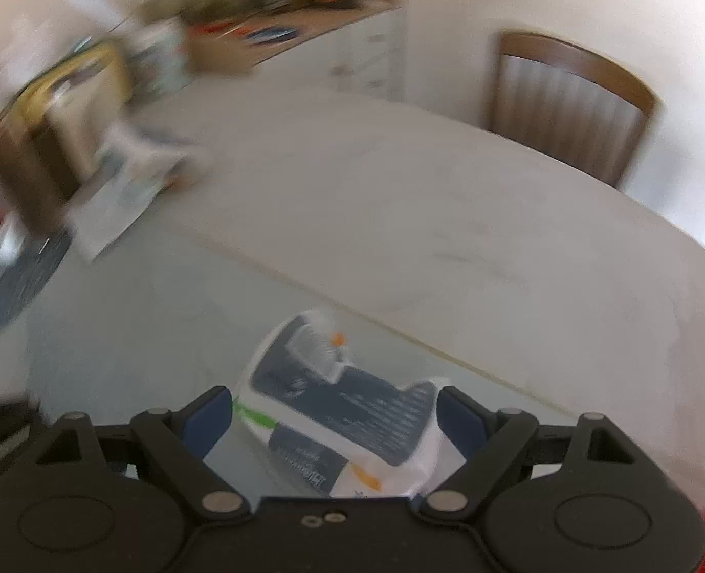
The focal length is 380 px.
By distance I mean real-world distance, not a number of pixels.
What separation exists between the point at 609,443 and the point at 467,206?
29.4 cm

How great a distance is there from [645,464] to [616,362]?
0.776ft

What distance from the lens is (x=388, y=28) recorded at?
2.822 ft

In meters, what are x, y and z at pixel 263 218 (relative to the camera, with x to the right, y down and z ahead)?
(-0.080, -0.062, 0.336)

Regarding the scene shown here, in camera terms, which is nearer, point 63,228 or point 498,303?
point 498,303

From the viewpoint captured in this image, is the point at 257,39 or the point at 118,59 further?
the point at 257,39

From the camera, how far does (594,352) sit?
0.819 ft

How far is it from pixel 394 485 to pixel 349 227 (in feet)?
0.704

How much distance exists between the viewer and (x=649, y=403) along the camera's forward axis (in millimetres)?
220

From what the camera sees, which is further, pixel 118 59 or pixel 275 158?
pixel 118 59

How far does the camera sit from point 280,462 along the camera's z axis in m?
0.211

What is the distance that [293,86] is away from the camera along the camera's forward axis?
508mm

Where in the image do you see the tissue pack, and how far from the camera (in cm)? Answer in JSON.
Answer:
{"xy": [339, 414], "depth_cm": 17.8}

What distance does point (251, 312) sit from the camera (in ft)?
0.905

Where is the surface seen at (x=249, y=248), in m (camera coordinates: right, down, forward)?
(-0.086, -0.032, 0.314)

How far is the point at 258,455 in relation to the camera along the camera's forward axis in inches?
8.36

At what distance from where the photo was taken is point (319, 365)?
0.177 meters

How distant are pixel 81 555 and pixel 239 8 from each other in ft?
3.202
